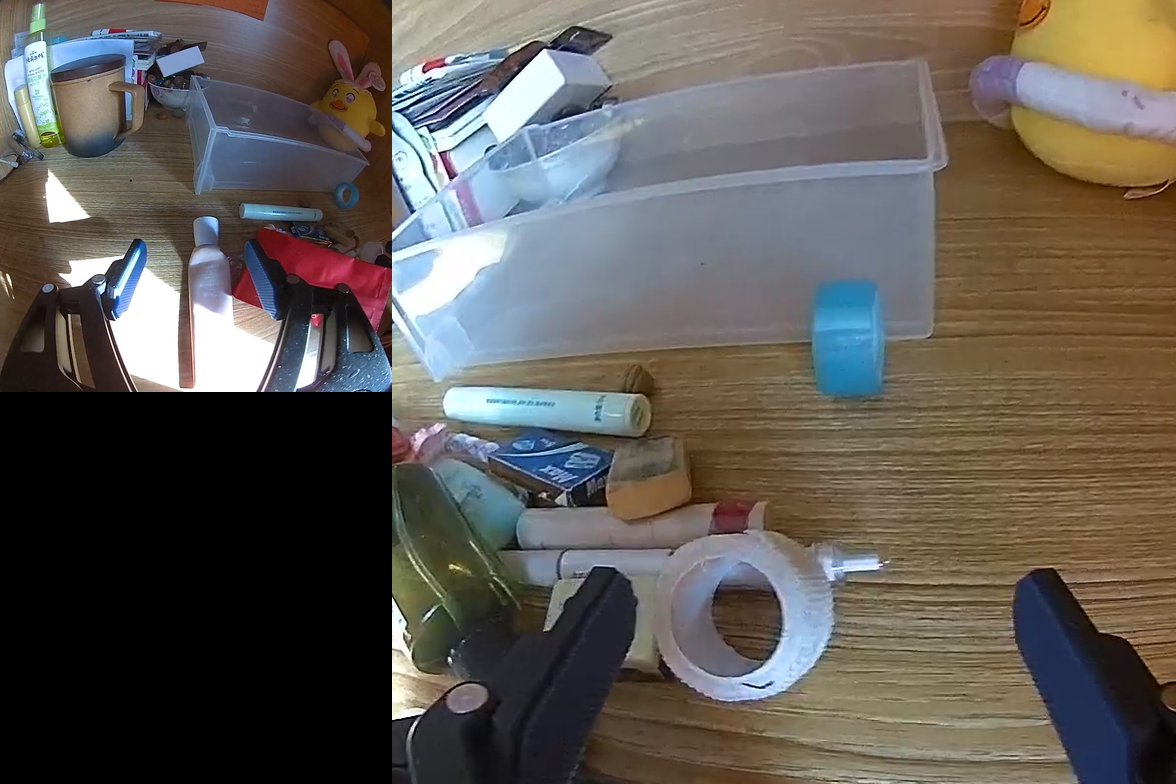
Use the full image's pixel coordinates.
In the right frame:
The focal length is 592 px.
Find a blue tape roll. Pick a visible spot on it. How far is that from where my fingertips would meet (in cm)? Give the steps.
Where the fingertips would meet: pixel (825, 589), depth ~ 12.9 cm
Blue tape roll: pixel (847, 337), depth ~ 18.0 cm
Ahead = object depth - fingertip depth = 18.0 - 12.9 = 5.1 cm
Right of the fingertips ~ 0.7 cm
Down from the fingertips ~ -6.4 cm
Total distance = sqrt(ahead**2 + right**2 + down**2) = sqrt(5.1**2 + 0.7**2 + (-6.4)**2) = 8.2 cm
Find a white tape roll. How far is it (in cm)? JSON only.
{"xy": [743, 620], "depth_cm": 15.1}
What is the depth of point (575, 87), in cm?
34.2
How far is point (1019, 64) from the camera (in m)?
0.23
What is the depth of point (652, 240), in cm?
19.6
